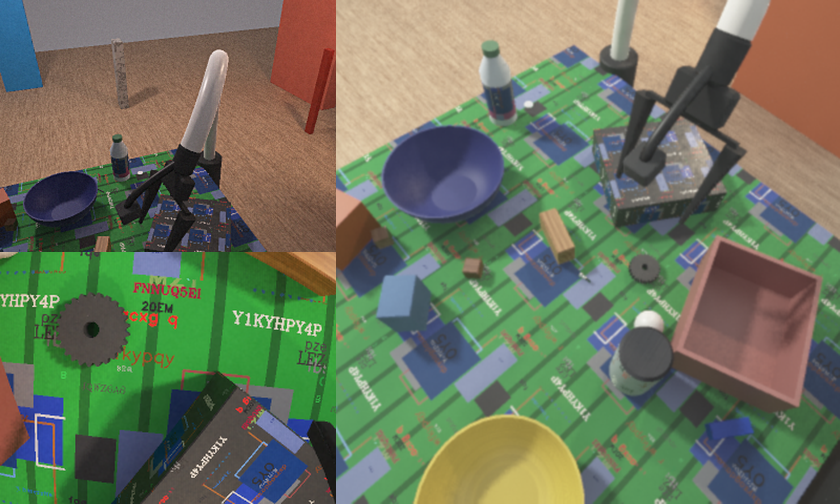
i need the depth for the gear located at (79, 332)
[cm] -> approximately 20.0 centimeters
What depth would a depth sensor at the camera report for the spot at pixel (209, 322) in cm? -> approximately 21.6 centimeters
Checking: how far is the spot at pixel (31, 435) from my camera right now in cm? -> approximately 22.6 centimeters
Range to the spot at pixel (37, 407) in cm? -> approximately 22.2 centimeters
